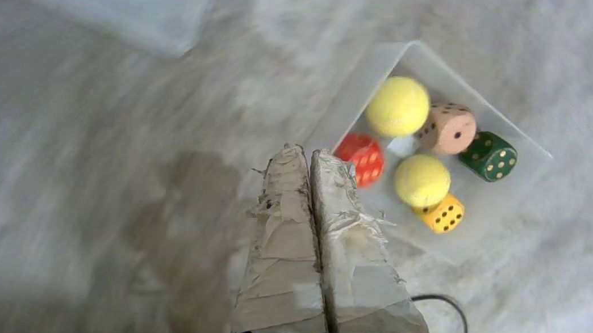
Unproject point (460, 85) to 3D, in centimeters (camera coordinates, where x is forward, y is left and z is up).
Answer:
(37.5, -16.3, 8.0)

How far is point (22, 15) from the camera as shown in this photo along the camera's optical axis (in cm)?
30.6

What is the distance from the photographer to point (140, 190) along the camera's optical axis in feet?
1.30

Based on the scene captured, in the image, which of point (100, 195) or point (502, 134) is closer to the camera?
point (100, 195)

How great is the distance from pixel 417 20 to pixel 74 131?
37.8 cm

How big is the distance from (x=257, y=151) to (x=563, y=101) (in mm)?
424

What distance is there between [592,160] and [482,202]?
220 millimetres

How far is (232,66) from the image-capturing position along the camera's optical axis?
372mm

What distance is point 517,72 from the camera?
0.47 metres

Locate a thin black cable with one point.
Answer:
[465, 324]

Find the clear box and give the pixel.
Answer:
[348,105]

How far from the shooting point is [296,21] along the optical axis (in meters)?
0.37

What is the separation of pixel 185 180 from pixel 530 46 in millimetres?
445

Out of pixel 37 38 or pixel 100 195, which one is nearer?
pixel 37 38

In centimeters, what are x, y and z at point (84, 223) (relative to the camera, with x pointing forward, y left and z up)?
(39.4, 24.0, -6.4)

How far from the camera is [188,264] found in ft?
1.49

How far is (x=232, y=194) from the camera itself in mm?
430

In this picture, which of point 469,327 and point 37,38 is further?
point 469,327

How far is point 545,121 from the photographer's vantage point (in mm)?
520
